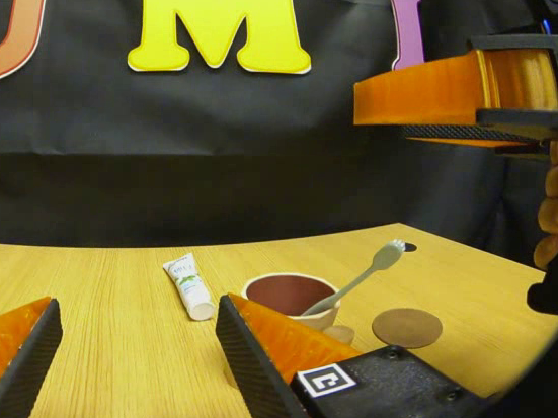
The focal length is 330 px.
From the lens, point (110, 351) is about 24cm away.
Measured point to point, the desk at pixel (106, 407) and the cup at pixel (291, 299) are 17cm apart.
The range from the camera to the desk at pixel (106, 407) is 17cm.
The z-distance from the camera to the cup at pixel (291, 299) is 27cm.
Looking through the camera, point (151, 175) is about 49cm away.
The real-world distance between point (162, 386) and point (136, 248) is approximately 33cm.
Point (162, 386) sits 21cm from the camera.
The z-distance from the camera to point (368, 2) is 58cm.
